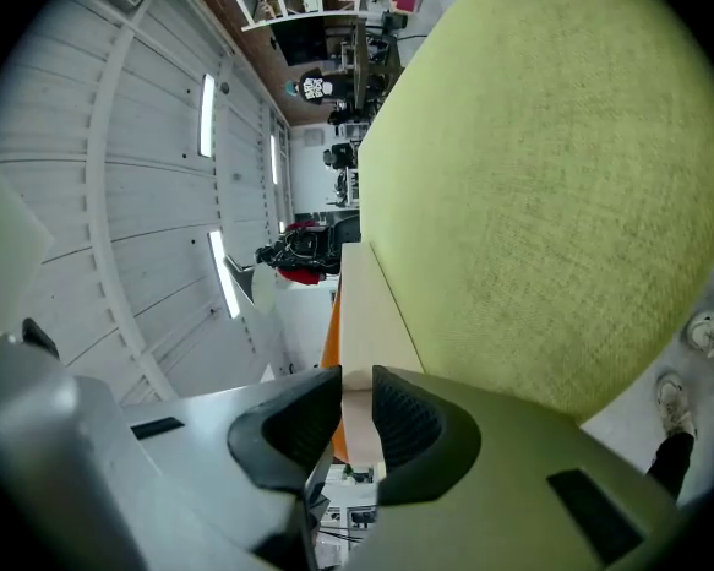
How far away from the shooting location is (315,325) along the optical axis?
4.750 m

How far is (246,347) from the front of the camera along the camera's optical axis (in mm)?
3209

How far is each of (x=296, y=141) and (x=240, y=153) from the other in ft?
8.015

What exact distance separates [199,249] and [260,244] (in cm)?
200.6

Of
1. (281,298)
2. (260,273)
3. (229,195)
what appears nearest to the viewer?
(260,273)

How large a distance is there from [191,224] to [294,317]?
10.741 feet

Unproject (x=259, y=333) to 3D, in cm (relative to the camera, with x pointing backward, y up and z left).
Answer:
(-374.2, -107.9, 215.6)

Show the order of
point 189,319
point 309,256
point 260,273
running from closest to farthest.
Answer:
point 260,273 < point 309,256 < point 189,319

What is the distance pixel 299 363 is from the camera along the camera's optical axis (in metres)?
5.085

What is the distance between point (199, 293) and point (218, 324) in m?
0.616

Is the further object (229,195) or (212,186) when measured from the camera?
(229,195)

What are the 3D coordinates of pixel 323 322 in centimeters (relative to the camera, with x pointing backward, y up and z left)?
(-473.2, -97.8, 86.2)

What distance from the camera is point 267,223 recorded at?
14.546ft

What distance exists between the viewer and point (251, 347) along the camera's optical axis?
337.8 cm

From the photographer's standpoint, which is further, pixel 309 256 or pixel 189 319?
pixel 189 319

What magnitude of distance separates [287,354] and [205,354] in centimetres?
308.4

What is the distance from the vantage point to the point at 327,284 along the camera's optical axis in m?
4.524

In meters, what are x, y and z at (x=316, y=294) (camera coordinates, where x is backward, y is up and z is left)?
(-4.505, -0.230, 1.001)

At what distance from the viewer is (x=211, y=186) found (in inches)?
87.53

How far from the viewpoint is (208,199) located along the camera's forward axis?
2206mm

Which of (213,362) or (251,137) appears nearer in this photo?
(213,362)

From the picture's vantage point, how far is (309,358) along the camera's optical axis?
16.566 ft

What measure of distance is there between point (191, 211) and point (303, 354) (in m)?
4.367
